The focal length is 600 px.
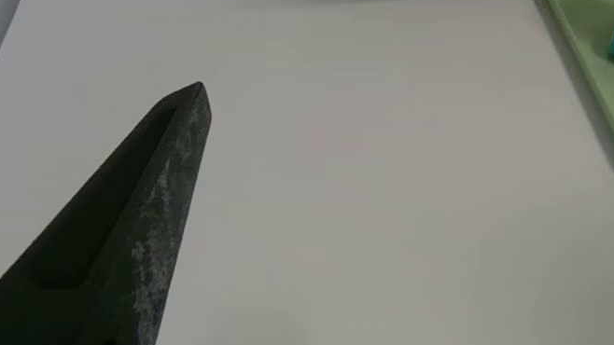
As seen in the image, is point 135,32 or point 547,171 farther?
point 135,32

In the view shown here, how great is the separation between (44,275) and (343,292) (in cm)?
25.7

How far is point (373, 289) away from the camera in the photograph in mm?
328

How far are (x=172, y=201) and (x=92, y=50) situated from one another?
1.302 feet

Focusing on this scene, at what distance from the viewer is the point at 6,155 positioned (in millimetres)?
411

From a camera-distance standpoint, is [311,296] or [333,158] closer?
[311,296]

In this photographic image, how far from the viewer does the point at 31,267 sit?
8.3 centimetres

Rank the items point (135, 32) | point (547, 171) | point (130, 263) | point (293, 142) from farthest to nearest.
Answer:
point (135, 32), point (293, 142), point (547, 171), point (130, 263)

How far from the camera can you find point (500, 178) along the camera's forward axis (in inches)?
14.19

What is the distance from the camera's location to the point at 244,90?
0.427 meters

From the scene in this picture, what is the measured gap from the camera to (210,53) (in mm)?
453

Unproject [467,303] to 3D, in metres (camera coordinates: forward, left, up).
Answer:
(0.316, -0.085, -0.069)

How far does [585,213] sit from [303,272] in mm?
167

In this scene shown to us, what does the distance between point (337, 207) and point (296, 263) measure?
4.2 cm

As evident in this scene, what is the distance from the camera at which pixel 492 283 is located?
0.321 meters

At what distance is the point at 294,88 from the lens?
0.424 m

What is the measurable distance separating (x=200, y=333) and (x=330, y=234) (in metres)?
0.086

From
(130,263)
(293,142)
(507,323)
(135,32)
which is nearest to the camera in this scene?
(130,263)

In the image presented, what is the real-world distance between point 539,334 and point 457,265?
5.5 cm

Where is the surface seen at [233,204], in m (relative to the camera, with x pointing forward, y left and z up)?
(0.370, 0.042, -0.019)

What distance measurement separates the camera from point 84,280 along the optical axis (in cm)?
8.2

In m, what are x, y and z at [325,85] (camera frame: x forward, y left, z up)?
(0.424, -0.014, 0.062)

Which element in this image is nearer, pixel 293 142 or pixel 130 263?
pixel 130 263
